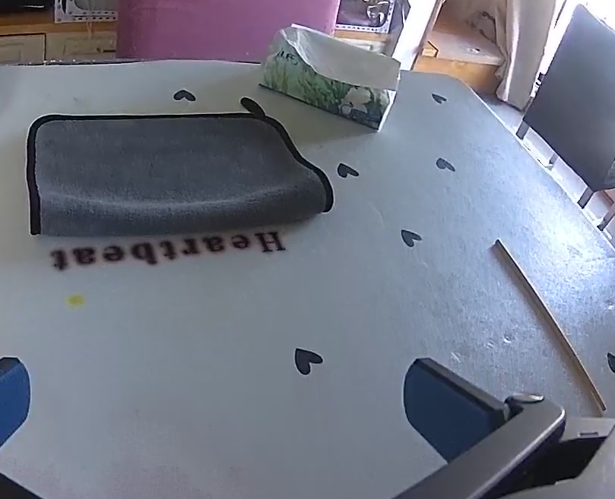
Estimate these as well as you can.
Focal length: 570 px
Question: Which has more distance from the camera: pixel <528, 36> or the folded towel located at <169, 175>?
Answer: pixel <528, 36>

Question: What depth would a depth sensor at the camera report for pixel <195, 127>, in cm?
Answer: 63.3

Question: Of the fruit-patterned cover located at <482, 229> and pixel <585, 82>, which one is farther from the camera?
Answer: Fruit-patterned cover not visible

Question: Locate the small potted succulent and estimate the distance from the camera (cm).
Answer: No small potted succulent visible

